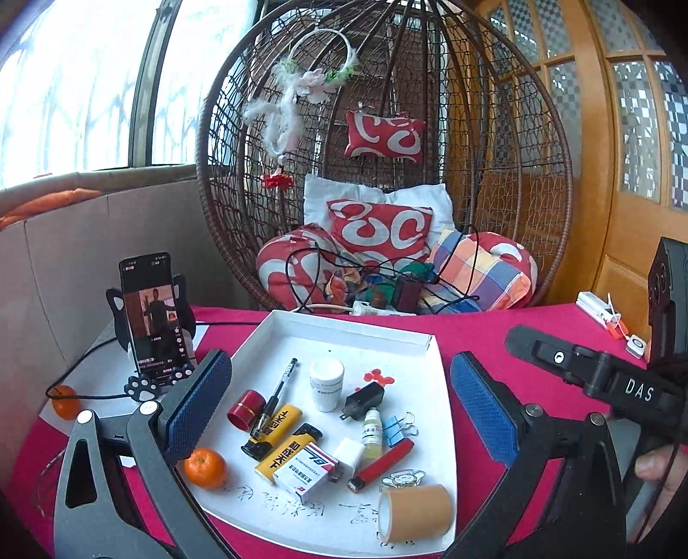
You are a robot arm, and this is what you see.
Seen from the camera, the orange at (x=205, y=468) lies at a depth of 6.5 inches.
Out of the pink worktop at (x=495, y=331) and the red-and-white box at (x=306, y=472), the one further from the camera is the pink worktop.
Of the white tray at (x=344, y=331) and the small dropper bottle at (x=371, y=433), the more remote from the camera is the white tray.
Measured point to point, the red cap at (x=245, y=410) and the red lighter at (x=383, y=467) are 5.8 inches apart.
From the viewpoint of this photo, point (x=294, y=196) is 34.3 inches away.
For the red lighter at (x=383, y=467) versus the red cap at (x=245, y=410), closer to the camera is the red lighter.
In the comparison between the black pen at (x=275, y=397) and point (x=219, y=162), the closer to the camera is the black pen at (x=275, y=397).
